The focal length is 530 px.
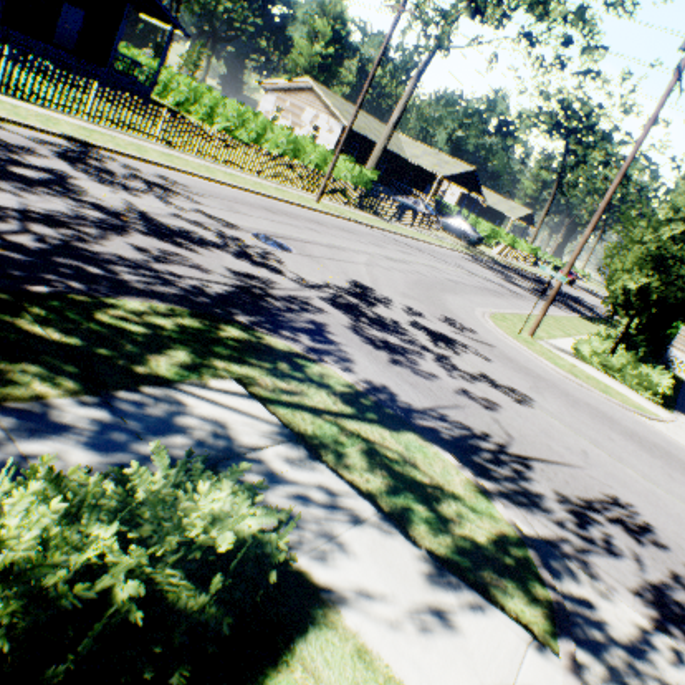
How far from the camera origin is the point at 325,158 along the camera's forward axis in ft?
101

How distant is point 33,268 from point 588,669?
7.32 meters

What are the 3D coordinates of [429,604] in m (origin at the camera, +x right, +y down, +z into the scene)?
(0.71, 2.07, 4.30)

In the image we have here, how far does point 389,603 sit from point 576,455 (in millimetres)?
6094

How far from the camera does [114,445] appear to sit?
4521mm

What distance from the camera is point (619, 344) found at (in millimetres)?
16898

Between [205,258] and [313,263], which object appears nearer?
[205,258]

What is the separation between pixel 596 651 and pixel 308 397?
3.88 metres

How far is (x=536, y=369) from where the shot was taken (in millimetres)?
13670

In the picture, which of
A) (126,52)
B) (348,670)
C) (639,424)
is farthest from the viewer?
(126,52)

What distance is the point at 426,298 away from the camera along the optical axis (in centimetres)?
1567

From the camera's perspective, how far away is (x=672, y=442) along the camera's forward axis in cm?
1274

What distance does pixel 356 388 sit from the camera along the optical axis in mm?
7473

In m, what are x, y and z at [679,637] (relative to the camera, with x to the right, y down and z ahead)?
(3.50, 3.05, 5.36)

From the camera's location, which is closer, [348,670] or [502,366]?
[348,670]

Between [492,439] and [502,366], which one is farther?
[502,366]

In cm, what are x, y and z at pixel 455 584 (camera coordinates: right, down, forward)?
(99, 207, 463)

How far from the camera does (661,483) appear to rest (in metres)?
9.53

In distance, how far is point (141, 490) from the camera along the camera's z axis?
3345 mm

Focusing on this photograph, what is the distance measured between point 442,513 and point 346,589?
1741mm

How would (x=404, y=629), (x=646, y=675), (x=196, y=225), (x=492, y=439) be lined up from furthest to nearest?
(x=196, y=225)
(x=492, y=439)
(x=646, y=675)
(x=404, y=629)

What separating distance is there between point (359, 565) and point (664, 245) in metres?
14.7

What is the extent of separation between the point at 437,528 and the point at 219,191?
1432cm
